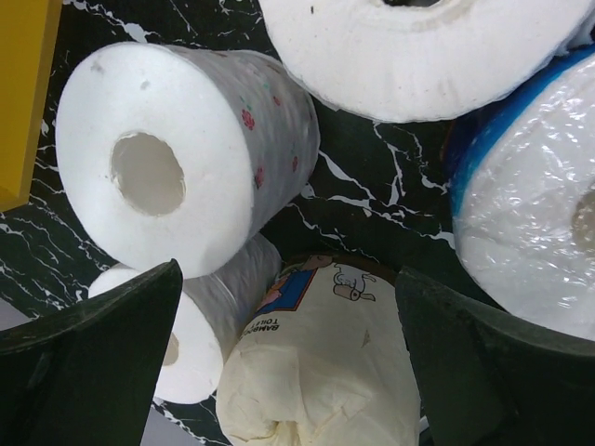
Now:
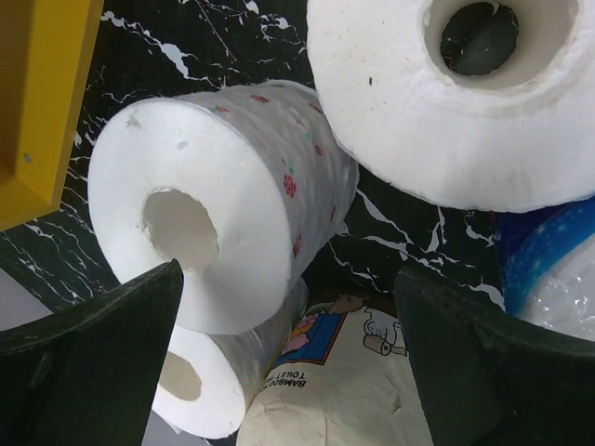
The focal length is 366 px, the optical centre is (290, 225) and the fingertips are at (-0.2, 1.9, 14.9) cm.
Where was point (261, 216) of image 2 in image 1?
[222, 147]
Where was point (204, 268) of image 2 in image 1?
[172, 211]
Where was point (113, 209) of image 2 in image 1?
[82, 162]
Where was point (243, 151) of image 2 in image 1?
[202, 85]
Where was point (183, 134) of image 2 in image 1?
[145, 74]
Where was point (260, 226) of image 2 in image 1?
[222, 157]
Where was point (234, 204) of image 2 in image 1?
[197, 139]
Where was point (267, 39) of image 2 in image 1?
[225, 12]
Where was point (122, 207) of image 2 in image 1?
[90, 159]
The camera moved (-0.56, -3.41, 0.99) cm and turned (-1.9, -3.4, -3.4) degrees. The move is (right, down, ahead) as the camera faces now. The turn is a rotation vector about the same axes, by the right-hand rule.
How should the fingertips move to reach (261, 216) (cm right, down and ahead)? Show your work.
Match in image 1: (222, 147)
Lens distortion: small
Corrected for the turn = (222, 147) rotated by (1.9, 3.4, 3.4) degrees = (249, 132)
Shift in y = 132 − 216 = -84 px
Pixels from centre = 132 − 225 = -93 px
Depth = (focal length × move down − pixels from centre × move ahead) ÷ shift = (366 × (-3.41) − (-93) × 0.99) ÷ (-84) = (-1248.06 − (-92.07)) ÷ (-84) = -1155.99 ÷ (-84) = 13.8 cm
Right of the camera = (x − centre x) × depth ÷ focal length = (261 − 290) × 13.8 ÷ 366 = -1.1 cm
Down from the camera = (y − centre y) × depth ÷ focal length = (216 − 225) × 13.8 ÷ 366 = -0.3 cm
Offset = (right, down, depth) − fingertips = (-1.1, -0.3, 13.8) − (-0.2, 1.9, 14.9) = (-0.9, -2.2, -1.1) cm
Is that point where the fingertips would close? no
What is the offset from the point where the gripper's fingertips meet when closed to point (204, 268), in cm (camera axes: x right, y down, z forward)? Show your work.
Match in image 1: (172, 211)
Lens distortion: small
Corrected for the turn = (172, 211) rotated by (1.9, 3.4, 3.4) degrees = (197, 193)
Shift in y = 193 − 268 = -75 px
Pixels from centre = 193 − 225 = -32 px
Depth = (focal length × move down − pixels from centre × move ahead) ÷ shift = (366 × (-3.41) − (-32) × 0.99) ÷ (-75) = (-1248.06 − (-31.68)) ÷ (-75) = -1216.38 ÷ (-75) = 16.2 cm
Right of the camera = (x − centre x) × depth ÷ focal length = (204 − 290) × 16.2 ÷ 366 = -3.8 cm
Down from the camera = (y − centre y) × depth ÷ focal length = (268 − 225) × 16.2 ÷ 366 = 1.9 cm
Offset = (right, down, depth) − fingertips = (-3.8, 1.9, 16.2) − (-0.2, 1.9, 14.9) = (-3.6, 0.0, 1.3) cm
Is that point where the fingertips would close? maybe
